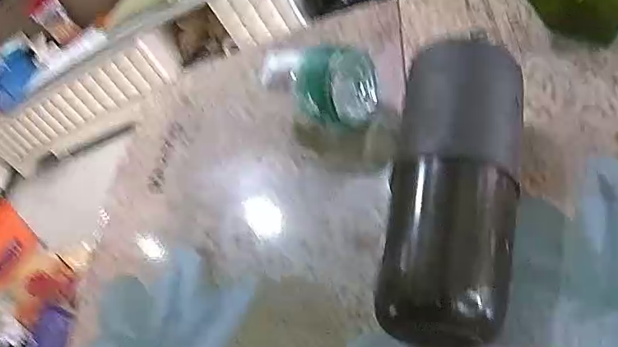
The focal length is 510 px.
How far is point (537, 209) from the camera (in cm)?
30.3
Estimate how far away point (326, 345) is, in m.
0.31
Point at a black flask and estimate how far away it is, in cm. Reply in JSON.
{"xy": [443, 279], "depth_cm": 23.5}
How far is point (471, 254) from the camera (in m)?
0.24
